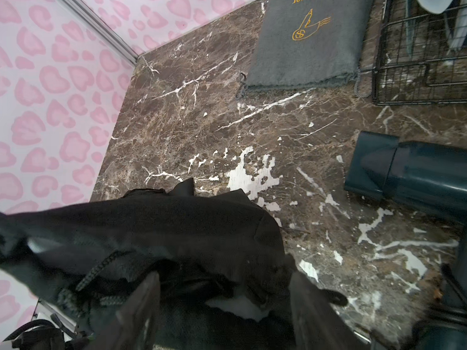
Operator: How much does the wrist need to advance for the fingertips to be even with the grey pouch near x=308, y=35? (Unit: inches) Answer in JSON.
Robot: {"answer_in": 14.9}
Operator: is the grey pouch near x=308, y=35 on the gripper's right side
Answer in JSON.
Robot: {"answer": true}
